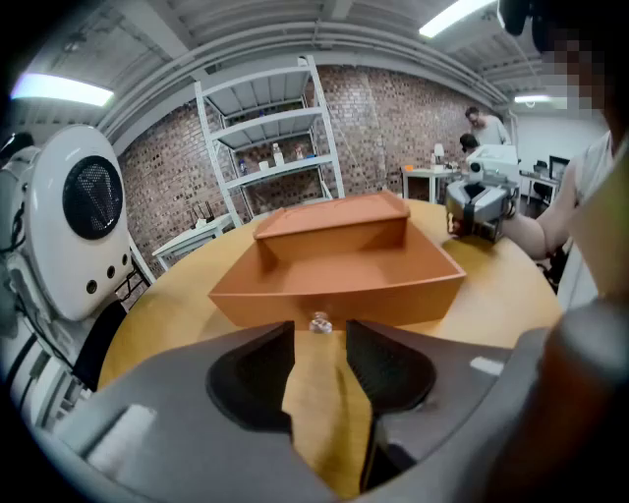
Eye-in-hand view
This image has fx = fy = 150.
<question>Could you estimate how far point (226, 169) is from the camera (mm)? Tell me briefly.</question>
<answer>Seen from the camera, point (226, 169) lies at a depth of 1423 mm.</answer>
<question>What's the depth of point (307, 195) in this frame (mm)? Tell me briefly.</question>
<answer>Relative to the camera, point (307, 195) sits at a depth of 1676 mm.</answer>
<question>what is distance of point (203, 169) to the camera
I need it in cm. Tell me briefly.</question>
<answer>Along the camera's viewing axis, point (203, 169) is 132.0 cm out.</answer>
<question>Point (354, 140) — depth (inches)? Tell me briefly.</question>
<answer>The distance from the camera to point (354, 140) is 56.9 in.</answer>
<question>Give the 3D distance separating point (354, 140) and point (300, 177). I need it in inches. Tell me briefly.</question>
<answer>The real-world distance between point (354, 140) and point (300, 177) is approximately 29.9 in.</answer>
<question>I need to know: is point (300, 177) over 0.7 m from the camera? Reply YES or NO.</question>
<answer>YES</answer>
